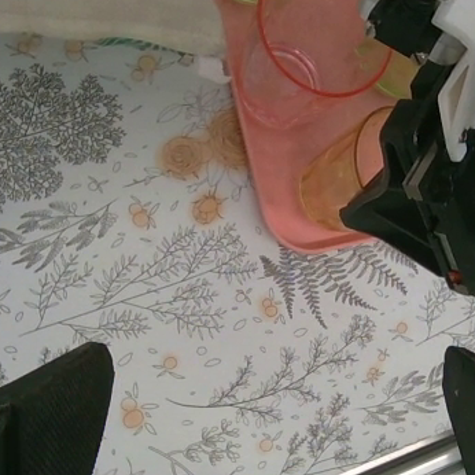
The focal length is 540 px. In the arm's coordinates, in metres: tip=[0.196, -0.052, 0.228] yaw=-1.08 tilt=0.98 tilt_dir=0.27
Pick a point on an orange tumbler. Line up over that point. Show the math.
Orange tumbler: at (338, 179)
Where the gripper would land: (178, 339)
Gap right in the picture ≈ 0.099 m
Gap up in the picture ≈ 0.106 m
Picture right, in the arm's axes = (cos(yaw), sin(yaw)) = (cos(-1.08), sin(-1.08)) = (0.471, -0.882)
Picture up, in the arm's axes = (-sin(yaw), cos(yaw)) = (0.882, 0.471)
Move = gap right × picture right + gap up × picture up = 0.099 × (0.471, -0.882) + 0.106 × (0.882, 0.471) = (0.140, -0.037) m
Target = tip + move = (0.196, -0.052) + (0.140, -0.037) = (0.336, -0.089) m
Length of the move = √(0.140² + (-0.037)²) = 0.145 m
Already lined up (within 0.02 m)? 0.145 ≥ 0.02, so no
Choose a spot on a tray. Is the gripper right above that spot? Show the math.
Tray: at (261, 165)
Where the gripper would land: (178, 339)
Gap right in the picture ≈ 0.056 m
Gap up in the picture ≈ 0.123 m
Picture right, in the arm's axes = (cos(yaw), sin(yaw)) = (cos(-1.08), sin(-1.08)) = (0.471, -0.882)
Picture up, in the arm's axes = (-sin(yaw), cos(yaw)) = (0.882, 0.471)
Move = gap right × picture right + gap up × picture up = 0.056 × (0.471, -0.882) + 0.123 × (0.882, 0.471) = (0.135, 0.009) m
Target = tip + move = (0.196, -0.052) + (0.135, 0.009) = (0.331, -0.043) m
Length of the move = √(0.135² + 0.009²) = 0.135 m
Lined up (within 0.02 m)? 0.135 ≥ 0.02, so no
